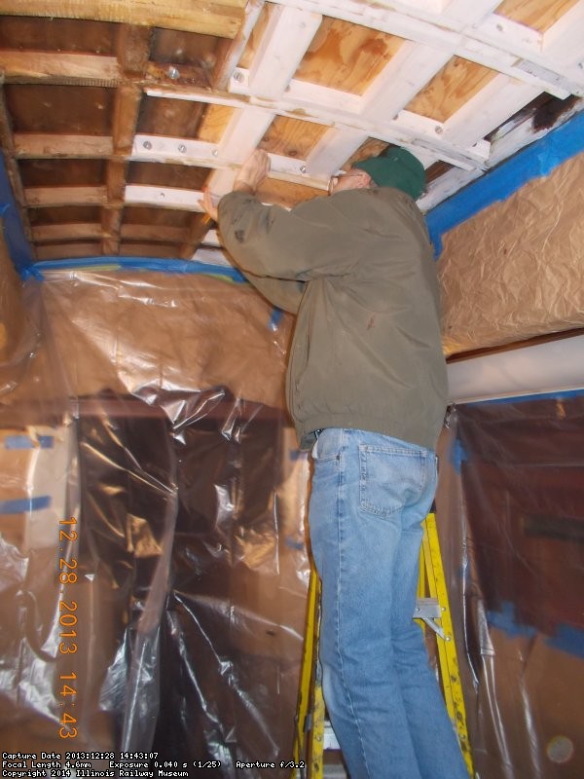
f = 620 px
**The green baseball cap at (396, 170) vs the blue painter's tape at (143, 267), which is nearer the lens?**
The green baseball cap.

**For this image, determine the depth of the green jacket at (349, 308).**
5.3ft.

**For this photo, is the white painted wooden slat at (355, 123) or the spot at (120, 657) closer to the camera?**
The white painted wooden slat at (355, 123).

